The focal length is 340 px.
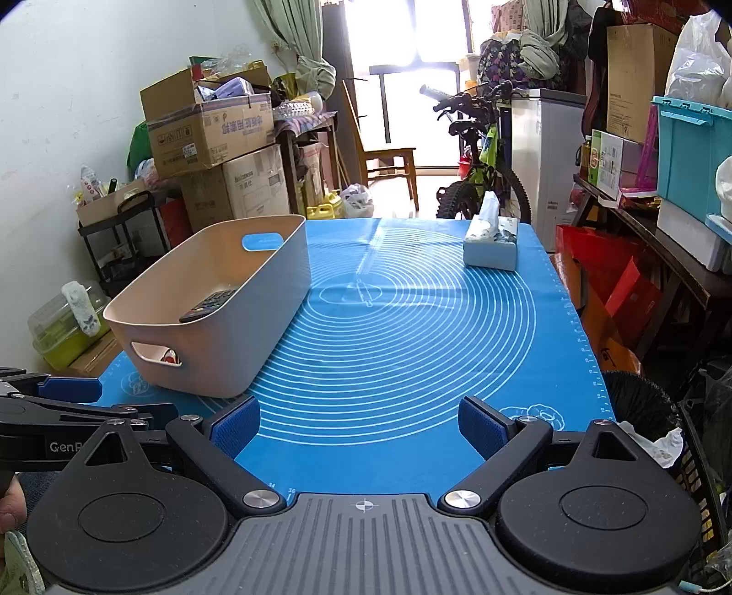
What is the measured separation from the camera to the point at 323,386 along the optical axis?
0.367 m

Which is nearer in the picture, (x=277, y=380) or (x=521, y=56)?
(x=277, y=380)

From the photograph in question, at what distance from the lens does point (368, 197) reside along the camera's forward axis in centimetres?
199.0

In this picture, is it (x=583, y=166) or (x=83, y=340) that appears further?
(x=583, y=166)

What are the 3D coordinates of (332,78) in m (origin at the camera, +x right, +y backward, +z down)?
(-0.197, -1.669, -1.455)

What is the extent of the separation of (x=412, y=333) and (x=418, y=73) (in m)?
3.193

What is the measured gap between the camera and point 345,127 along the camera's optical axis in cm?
201.3

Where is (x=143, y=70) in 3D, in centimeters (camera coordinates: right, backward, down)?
(-112.6, -109.7, -127.8)

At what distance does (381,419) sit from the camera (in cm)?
32.4

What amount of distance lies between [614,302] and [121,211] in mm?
1593

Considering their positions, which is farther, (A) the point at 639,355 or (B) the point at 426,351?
(A) the point at 639,355

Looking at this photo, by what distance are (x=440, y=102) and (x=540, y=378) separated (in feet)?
4.353

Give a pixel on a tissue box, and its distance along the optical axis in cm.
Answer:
(492, 247), 52.1 cm

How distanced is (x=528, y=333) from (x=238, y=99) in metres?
1.209

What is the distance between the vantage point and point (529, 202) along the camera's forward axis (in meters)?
1.575

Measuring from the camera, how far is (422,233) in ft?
2.269

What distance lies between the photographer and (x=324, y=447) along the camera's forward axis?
0.303 metres

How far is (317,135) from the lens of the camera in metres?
1.790
